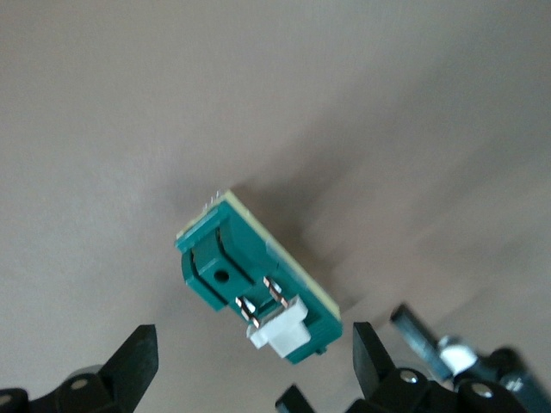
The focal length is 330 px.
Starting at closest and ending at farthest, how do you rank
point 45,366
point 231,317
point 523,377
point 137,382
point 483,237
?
1. point 137,382
2. point 523,377
3. point 483,237
4. point 231,317
5. point 45,366

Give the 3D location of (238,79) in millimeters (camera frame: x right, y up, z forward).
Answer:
(-23, 75, 195)

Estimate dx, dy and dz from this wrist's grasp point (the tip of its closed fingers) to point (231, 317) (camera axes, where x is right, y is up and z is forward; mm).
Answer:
(-24, -22, 87)

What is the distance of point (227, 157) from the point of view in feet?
0.692

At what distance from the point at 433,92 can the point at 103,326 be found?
285mm

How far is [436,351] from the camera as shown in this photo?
196 mm

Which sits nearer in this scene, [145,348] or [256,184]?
[145,348]

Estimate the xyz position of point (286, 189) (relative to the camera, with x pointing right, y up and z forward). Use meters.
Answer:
(0.006, 0.012, 0.216)

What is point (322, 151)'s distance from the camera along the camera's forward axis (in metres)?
0.207

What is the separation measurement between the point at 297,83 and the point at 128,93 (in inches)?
4.02

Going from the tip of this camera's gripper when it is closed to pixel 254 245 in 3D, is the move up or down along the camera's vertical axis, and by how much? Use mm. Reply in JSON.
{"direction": "up", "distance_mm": 38}

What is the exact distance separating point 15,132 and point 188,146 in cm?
11.2

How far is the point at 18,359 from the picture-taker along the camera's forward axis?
0.272 m

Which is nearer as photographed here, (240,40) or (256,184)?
(240,40)

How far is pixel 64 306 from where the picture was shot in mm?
253

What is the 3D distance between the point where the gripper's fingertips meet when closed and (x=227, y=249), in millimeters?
44

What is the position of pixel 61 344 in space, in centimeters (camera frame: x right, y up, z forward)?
(-17.4, -11.0, 26.6)

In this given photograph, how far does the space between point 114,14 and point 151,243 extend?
0.143 m

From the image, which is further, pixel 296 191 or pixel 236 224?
pixel 296 191

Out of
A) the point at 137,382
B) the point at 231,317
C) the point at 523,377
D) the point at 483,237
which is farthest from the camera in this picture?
the point at 231,317

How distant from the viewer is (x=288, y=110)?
0.200 metres

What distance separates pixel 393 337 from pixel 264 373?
0.106 metres

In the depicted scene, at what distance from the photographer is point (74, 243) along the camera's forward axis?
235 mm

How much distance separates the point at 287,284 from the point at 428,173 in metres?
0.112

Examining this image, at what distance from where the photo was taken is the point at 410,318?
0.209 meters

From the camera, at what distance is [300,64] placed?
19.1 cm

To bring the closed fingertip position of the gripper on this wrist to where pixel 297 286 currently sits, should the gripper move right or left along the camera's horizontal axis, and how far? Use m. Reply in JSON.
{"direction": "right", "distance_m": 0.023}
